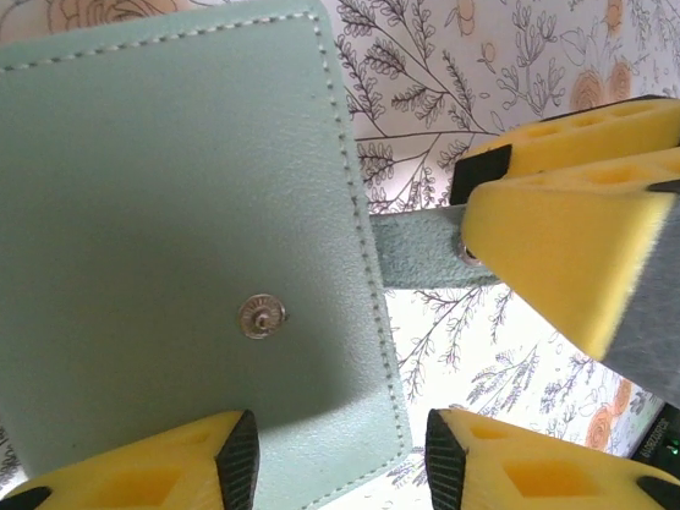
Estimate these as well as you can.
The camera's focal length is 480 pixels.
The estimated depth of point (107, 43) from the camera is 71 millimeters.
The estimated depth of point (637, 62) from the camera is 271 millimeters.
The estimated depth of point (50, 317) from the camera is 75 millimeters.
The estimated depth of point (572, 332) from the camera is 95 millimeters.
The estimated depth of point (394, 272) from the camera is 122 millimeters.
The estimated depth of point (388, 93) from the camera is 148 millimeters.
